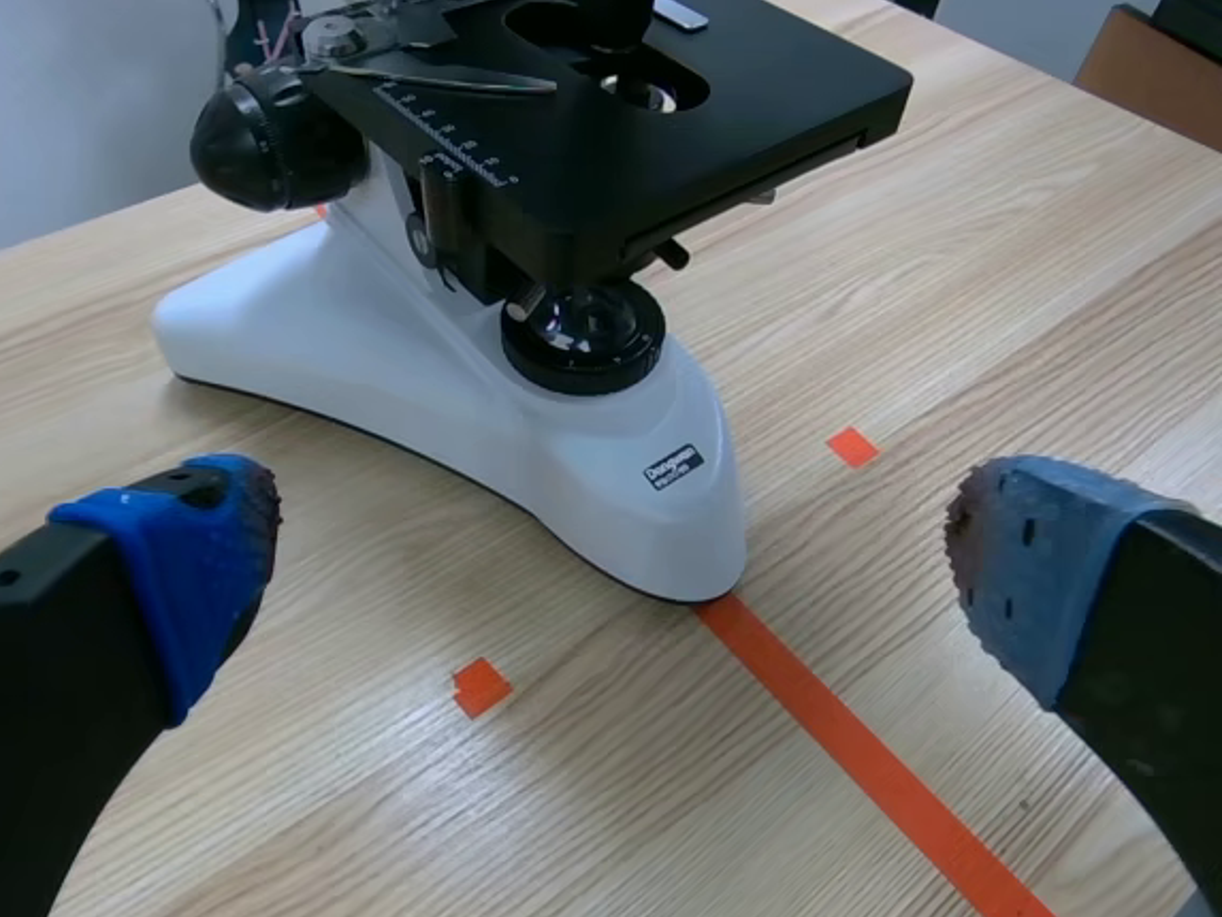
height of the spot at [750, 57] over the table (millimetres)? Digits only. 185
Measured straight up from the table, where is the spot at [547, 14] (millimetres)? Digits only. 181
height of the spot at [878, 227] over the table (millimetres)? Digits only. 0
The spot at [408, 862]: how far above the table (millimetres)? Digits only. 0
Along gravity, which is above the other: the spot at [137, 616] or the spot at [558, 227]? spot at [137, 616]
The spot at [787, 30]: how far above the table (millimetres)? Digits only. 185
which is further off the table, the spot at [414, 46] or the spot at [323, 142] spot at [414, 46]
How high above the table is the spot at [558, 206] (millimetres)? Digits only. 184
